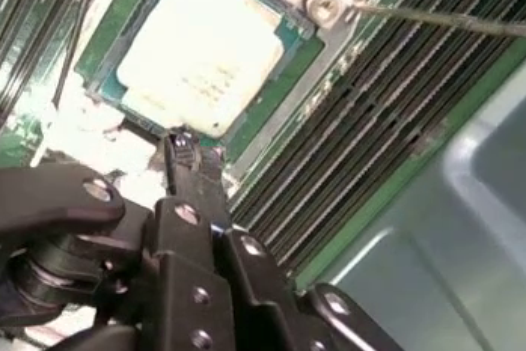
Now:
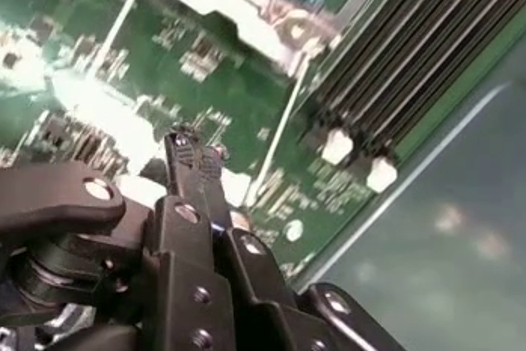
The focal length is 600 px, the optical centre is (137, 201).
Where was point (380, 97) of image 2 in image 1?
[279, 234]
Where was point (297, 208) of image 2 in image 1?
hidden
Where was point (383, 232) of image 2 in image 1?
out of view
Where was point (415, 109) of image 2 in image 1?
[312, 244]
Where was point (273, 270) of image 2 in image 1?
on the gripper
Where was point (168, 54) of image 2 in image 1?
hidden
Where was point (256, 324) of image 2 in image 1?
on the gripper
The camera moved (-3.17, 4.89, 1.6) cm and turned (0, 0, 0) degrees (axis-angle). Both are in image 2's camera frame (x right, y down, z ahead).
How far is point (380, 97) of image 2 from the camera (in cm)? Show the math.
In image 1: (279, 234)
Lens distortion: small
With the camera's turn undone = (279, 234) rotated by (0, 0, 0) degrees = (279, 234)
Disparity in y = 234 − 97 = 137 px
Pixels from centre = 234 − 201 = 33 px
Depth = (focal length × move down − pixels from centre × move ahead) ÷ disparity = (600 × 4.89 − 33 × 1.6) ÷ 137 = (2934 − 52.8) ÷ 137 = 2881.2 ÷ 137 = 21.0 cm
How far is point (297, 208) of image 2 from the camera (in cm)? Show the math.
In image 1: hidden, so can't triangulate
Estimated depth ≈ 23.5 cm
